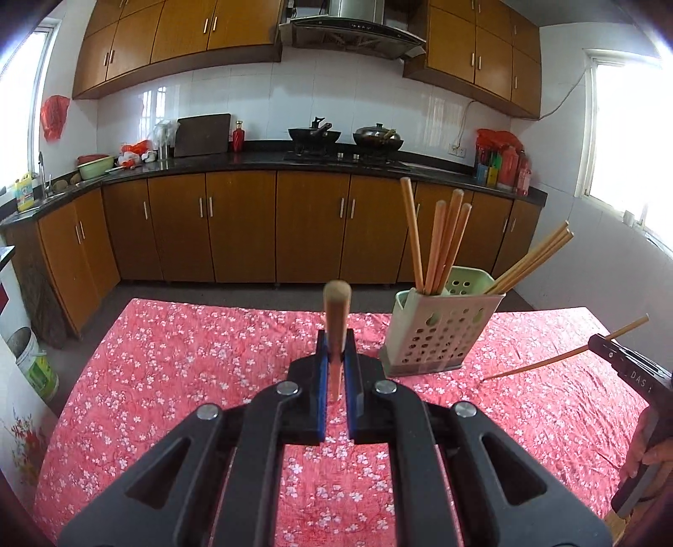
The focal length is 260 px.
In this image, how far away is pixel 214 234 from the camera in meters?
1.329

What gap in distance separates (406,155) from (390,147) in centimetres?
44.1

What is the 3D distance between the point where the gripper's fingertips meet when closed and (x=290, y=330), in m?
0.280

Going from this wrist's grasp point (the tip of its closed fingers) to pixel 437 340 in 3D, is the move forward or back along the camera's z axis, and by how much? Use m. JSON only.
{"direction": "forward", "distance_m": 0.176}

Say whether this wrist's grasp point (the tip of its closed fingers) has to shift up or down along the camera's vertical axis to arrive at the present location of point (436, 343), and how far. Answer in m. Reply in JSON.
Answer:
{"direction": "down", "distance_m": 0.056}

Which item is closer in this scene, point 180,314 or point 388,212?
point 180,314

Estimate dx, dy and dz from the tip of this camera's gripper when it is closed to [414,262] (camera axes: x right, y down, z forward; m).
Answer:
(0.075, -0.046, 0.106)

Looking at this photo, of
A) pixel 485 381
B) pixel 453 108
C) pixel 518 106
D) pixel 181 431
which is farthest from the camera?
pixel 453 108

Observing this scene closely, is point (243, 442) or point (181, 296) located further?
point (181, 296)

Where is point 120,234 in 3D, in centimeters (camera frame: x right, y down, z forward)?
(-136.8, -25.8, 120.3)

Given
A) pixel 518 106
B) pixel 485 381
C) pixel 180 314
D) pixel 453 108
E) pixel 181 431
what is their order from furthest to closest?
pixel 453 108 > pixel 518 106 > pixel 180 314 > pixel 485 381 > pixel 181 431

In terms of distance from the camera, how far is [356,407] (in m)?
0.073

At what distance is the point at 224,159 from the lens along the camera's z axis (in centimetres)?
129.9

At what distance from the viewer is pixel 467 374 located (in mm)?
340

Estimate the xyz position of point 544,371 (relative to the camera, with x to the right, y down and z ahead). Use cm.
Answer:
(38.6, 17.8, 33.7)

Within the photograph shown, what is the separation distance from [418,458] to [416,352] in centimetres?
28.6

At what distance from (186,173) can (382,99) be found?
1420mm

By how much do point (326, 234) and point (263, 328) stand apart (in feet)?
3.573

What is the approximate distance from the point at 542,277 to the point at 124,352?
234.1 centimetres

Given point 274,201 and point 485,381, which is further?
point 274,201

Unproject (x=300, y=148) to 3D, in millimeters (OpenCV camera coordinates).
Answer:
(-216, -766, 1432)

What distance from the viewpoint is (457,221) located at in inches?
7.30

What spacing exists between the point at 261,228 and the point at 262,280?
13.39 inches

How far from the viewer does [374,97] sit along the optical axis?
5.051 ft

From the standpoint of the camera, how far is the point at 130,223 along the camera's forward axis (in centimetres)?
118.5

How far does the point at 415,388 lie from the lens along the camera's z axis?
1.047 feet

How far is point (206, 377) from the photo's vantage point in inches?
11.57
